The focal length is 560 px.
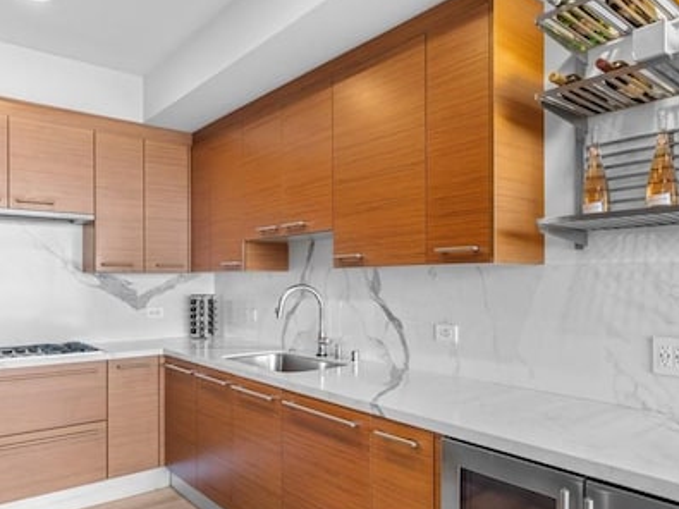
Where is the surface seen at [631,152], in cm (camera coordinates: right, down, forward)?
(97, -34, 178)

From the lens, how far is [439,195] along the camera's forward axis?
2.06 m

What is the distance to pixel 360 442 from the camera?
192 cm

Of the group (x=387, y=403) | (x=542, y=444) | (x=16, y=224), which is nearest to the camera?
(x=542, y=444)

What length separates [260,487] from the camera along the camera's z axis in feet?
8.19

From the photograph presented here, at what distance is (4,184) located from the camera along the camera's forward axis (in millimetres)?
3357

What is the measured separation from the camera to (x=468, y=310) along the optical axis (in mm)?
2289

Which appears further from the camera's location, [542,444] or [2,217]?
[2,217]

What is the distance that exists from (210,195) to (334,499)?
91.0 inches

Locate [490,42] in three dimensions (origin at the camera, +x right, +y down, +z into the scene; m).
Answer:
(0.52, -0.72, 1.90)

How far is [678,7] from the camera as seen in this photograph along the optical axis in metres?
1.62

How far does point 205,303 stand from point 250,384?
63.3 inches

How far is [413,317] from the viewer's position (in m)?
2.55

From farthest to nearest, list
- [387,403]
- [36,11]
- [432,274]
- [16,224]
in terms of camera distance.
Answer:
[16,224] → [36,11] → [432,274] → [387,403]

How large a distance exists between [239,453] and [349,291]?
0.97m

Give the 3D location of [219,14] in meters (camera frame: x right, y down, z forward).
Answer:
(-0.59, -1.20, 2.93)

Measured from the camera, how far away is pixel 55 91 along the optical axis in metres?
3.62

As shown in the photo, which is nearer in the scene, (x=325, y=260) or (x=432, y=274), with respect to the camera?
(x=432, y=274)

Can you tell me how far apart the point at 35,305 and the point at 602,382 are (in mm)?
3361

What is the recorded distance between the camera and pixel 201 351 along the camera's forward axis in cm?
332

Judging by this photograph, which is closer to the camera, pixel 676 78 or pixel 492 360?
pixel 676 78

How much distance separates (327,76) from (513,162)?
1126 millimetres

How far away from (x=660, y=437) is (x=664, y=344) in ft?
1.18
